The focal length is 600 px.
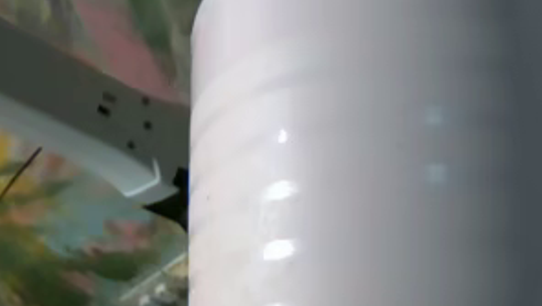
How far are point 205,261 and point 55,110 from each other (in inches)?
13.00

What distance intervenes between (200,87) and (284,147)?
0.024 m

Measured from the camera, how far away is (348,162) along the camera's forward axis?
0.226ft

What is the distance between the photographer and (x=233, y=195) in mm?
79

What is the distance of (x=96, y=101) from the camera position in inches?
16.11

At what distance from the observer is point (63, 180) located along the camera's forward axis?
132.4cm

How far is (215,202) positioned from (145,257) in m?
1.492

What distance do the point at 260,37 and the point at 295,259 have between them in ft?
0.097

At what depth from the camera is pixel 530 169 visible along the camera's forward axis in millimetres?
67

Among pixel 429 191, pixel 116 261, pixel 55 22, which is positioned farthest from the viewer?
pixel 116 261

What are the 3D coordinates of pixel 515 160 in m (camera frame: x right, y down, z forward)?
(0.029, 0.001, 0.066)

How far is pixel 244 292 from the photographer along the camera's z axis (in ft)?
0.243

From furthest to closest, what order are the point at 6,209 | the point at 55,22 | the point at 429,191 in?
the point at 6,209
the point at 55,22
the point at 429,191

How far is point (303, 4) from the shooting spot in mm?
77

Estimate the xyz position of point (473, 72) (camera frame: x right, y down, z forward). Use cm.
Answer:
(2.4, -1.0, 6.9)

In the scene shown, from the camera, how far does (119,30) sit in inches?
41.54

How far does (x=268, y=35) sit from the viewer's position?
7.9 cm

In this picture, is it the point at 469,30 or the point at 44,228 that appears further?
the point at 44,228

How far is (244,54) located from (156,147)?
13.92 inches

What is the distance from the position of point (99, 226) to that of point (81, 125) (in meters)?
1.078

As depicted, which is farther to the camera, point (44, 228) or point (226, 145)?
point (44, 228)

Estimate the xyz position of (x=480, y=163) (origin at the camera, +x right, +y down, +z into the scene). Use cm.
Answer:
(2.4, 0.1, 6.6)

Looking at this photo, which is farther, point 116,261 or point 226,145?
point 116,261
